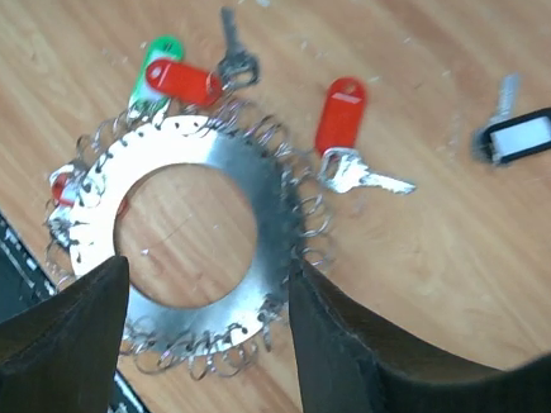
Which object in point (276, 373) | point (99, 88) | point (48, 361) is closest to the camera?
point (48, 361)

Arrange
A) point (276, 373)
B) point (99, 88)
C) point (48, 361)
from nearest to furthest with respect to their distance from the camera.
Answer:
1. point (48, 361)
2. point (276, 373)
3. point (99, 88)

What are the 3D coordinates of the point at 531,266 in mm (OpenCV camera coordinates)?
(137, 32, 277)

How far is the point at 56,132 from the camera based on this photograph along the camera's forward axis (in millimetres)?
302

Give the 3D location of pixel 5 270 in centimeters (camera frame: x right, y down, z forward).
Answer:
(-17.1, 4.1, 29.7)

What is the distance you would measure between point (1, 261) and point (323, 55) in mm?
237

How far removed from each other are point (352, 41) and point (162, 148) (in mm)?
129

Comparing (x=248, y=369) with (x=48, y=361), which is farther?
(x=248, y=369)

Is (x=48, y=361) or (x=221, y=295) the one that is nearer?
(x=48, y=361)

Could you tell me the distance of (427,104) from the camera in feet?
0.95

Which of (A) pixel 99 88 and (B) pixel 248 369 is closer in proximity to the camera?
(B) pixel 248 369

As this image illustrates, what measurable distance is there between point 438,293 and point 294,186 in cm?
9.8

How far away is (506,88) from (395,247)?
108 mm

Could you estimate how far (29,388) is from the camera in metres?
0.07

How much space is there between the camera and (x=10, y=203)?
0.30 m

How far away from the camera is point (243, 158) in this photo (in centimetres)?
28.9

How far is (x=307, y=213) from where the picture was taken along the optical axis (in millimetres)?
286

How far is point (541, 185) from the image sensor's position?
0.920 feet

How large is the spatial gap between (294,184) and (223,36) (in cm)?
10.2

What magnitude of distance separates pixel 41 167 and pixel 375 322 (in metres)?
0.27

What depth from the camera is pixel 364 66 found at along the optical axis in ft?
0.96

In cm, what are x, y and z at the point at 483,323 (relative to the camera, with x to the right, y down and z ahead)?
(11.1, 6.3, 27.6)

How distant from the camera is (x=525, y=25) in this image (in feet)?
0.95
